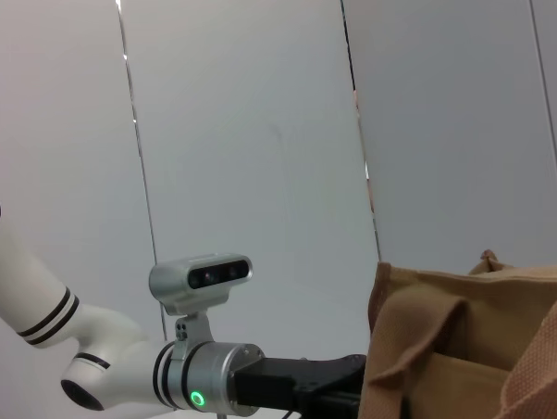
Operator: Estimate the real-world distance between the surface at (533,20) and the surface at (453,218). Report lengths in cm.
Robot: It's about 29.1 centimetres.
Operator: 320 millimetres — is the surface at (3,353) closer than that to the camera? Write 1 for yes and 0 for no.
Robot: 0
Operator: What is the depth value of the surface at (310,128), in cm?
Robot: 97.8 centimetres or so.
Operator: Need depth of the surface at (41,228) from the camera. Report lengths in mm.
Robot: Depth: 832 millimetres.
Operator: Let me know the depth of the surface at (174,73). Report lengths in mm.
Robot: About 907 millimetres.
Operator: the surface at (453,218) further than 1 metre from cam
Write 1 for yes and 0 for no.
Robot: 0
